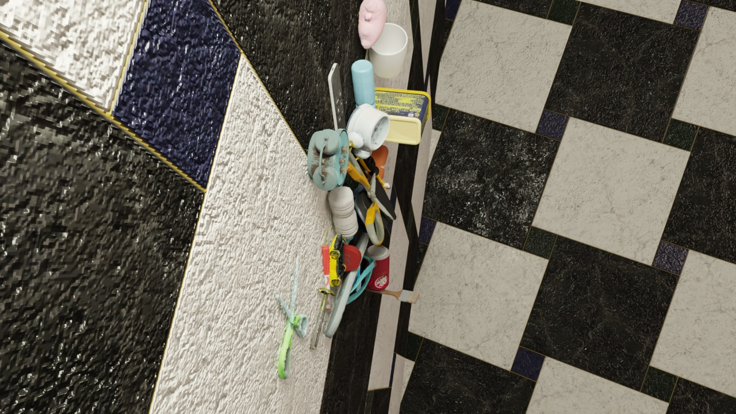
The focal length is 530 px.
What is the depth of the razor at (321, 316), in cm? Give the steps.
Edges: (324, 287), (315, 349)
Physical size across the line of sight ≈ 10.9 cm
Apparent size = √((324 − 315)² + (349 − 287)²) = 63 px
Distance = focal length × physical size / apparent size = 530 × 10.9 / 63 = 91.7 cm
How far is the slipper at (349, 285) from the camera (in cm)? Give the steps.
Edges: (367, 234), (327, 337)
Physical size across the line of sight ≈ 22.3 cm
Apparent size = √((367 − 327)² + (337 − 234)²) = 110 px
Distance = focal length × physical size / apparent size = 530 × 22.3 / 110 = 107.4 cm
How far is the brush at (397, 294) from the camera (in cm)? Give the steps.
Edges: (368, 289), (418, 298)
Physical size across the line of sight ≈ 13.1 cm
Apparent size = √((418 − 368)² + (298 − 289)²) = 51 px
Distance = focal length × physical size / apparent size = 530 × 13.1 / 51 = 136.1 cm
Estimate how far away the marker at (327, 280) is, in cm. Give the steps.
Edges: (325, 244), (327, 309)
Physical size across the line of sight ≈ 11.7 cm
Apparent size = √((327 − 325)² + (309 − 244)²) = 65 px
Distance = focal length × physical size / apparent size = 530 × 11.7 / 65 = 95.4 cm
